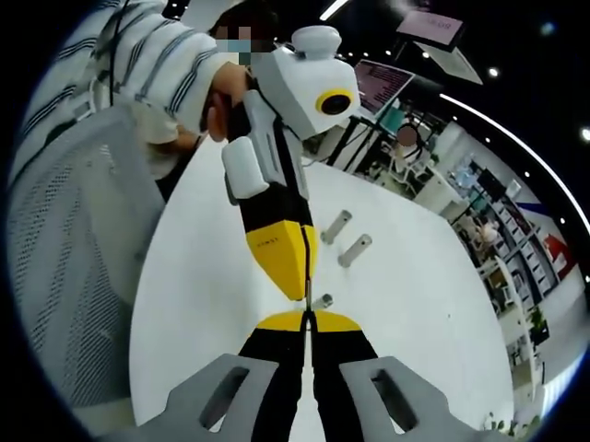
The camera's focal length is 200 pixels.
Query: Of the surface at 402,98 and the surface at 354,141, which lies nearer to the camera?
(1) the surface at 354,141
(2) the surface at 402,98
Result: 2
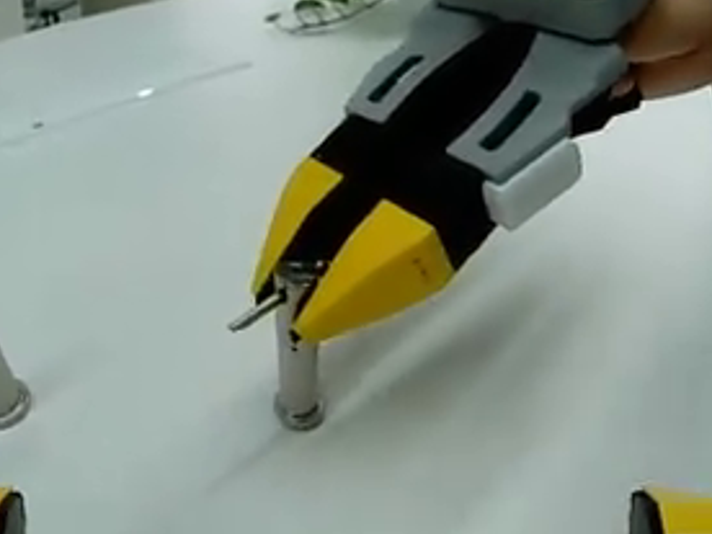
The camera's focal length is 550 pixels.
Query: Of the surface at 375,225 and the surface at 664,274, which lies nearer to the camera?
(1) the surface at 664,274
(2) the surface at 375,225
Result: 2
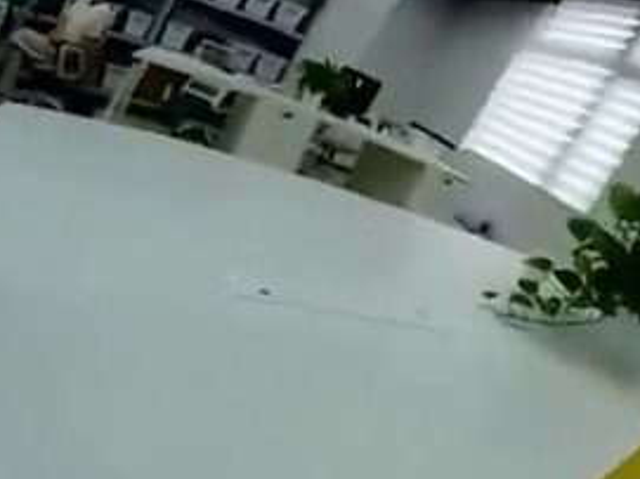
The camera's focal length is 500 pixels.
Query: Of the surface at 412,22 and the surface at 414,279, which lies nearer to the camera?
(1) the surface at 412,22
(2) the surface at 414,279
Result: 2
